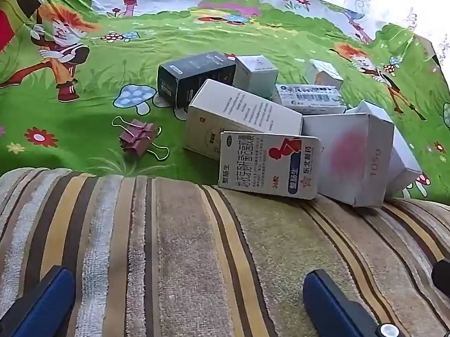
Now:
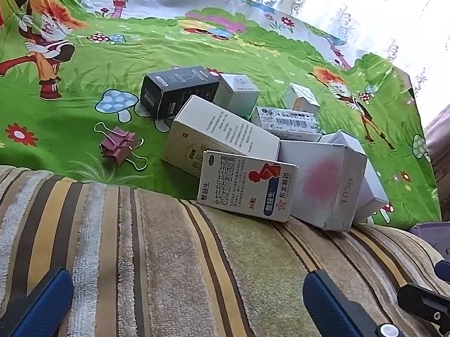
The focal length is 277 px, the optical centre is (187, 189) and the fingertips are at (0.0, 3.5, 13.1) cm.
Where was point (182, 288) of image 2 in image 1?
[195, 276]
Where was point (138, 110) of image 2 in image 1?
[157, 102]
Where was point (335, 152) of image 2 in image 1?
[358, 122]
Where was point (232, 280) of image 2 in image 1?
[251, 265]
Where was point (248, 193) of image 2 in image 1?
[270, 171]
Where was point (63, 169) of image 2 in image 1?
[84, 166]
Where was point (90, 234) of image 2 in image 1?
[102, 225]
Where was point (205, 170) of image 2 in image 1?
[224, 152]
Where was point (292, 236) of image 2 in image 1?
[319, 215]
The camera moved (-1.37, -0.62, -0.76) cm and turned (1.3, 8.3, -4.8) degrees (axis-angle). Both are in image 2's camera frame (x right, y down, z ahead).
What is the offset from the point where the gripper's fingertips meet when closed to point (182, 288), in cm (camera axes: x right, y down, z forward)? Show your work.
In image 1: (195, 276)
Lens distortion: small
With the camera's turn undone = (195, 276) rotated by (-1.3, -8.3, 4.8) degrees = (147, 282)
Parallax in x = 147 - 182 = -35 px
Pixels from centre = 147 - 187 = -40 px
Depth = (focal length * move right - pixels from centre * move ahead) / parallax = (277 * (-1.37) - (-40) * (-0.76)) / (-35) = (-379.49 - 30.4) / (-35) = -409.89 / (-35) = 11.7 cm
Right of the camera ≈ -0.2 cm
Down from the camera ≈ 4.4 cm
Offset = (right, down, depth) - fingertips = (-0.2, 4.4, 11.7) - (0.0, 3.5, 13.1) = (-0.2, 0.9, -1.4) cm
Between the fingers? yes
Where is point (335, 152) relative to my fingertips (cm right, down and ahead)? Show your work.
In image 1: (358, 122)
Lens distortion: too large to triangulate
Depth ≈ 19.0 cm
Right of the camera ≈ 11.4 cm
Down from the camera ≈ -2.8 cm
Offset = (right, down, depth) - fingertips = (11.4, -2.8, 19.0) - (0.0, 3.5, 13.1) = (11.4, -6.3, 5.9) cm
Between the fingers? no
